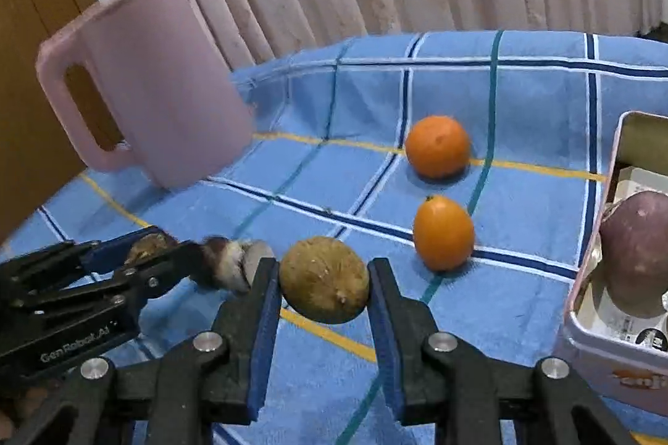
Suppose the small round brown fruit at (324, 282) gets packed so it sits right over the smaller oval orange fruit at (441, 226). In the photo, does the small round brown fruit at (324, 282) move right or left?
A. right
B. left
Answer: A
In a left-right mirrored copy of this photo, which side shows the tall pink jug at (160, 76), left or right?
A. right
B. left
Answer: A
Of the statements the smaller oval orange fruit at (441, 226) is nearer or the small round brown fruit at (324, 282) is nearer, regarding closeness to the lens, which one is an error?
A. the smaller oval orange fruit is nearer
B. the small round brown fruit is nearer
Answer: A
For a close-range photo scan at the same distance, which of the smaller oval orange fruit at (441, 226) or the tall pink jug at (160, 76) would take fewer shots to cover completely?
A. the smaller oval orange fruit
B. the tall pink jug
Answer: A
Compared with the small round brown fruit at (324, 282), is the tall pink jug at (160, 76) the object that calls for a wider grip from the robot hand?
A. yes
B. no
Answer: A
Supposing the image were spun a quarter turn twice, would the tall pink jug at (160, 76) lie to the right or left of the small round brown fruit at (324, 282)?
A. left
B. right
Answer: B
